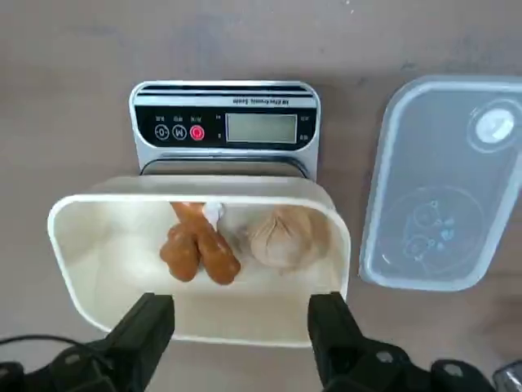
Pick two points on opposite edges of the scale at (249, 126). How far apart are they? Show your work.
True size ~ 14.7 cm
Edges: (132, 124), (319, 131)
Size in pixels = sqrt((319 - 132)**2 + (131 - 124)**2) = 187 px
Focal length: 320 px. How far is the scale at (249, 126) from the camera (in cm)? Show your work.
Depth = focal length * true size / size in pixels = 320 * 14.7 / 187 = 25.2 cm
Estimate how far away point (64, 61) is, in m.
0.250
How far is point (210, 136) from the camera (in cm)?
24.8
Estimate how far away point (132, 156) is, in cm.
28.0
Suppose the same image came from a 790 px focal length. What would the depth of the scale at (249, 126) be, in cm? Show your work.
Depth = focal length * true size / size in pixels = 790 * 14.7 / 187 = 62.1 cm
